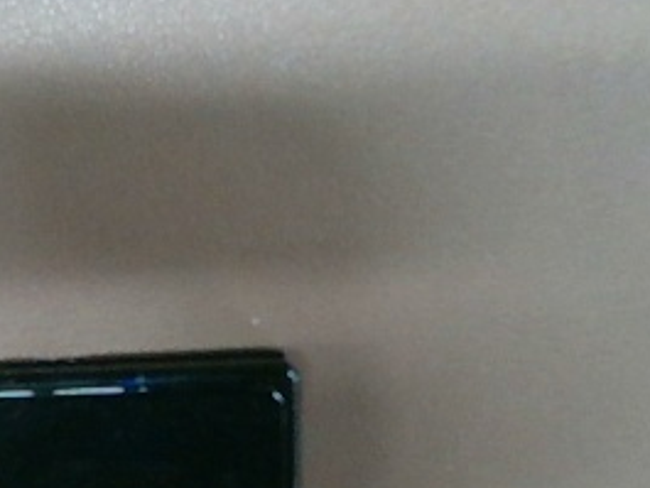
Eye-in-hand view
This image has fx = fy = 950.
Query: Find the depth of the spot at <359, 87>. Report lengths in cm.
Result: 14.2 centimeters
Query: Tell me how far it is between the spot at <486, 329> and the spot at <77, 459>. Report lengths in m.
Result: 0.066 meters
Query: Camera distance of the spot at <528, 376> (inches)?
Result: 6.1 inches
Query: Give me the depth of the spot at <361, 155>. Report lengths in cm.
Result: 14.3 centimeters
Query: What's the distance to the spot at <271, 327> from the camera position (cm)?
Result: 14.6 centimeters
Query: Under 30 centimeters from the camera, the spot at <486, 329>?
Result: Yes
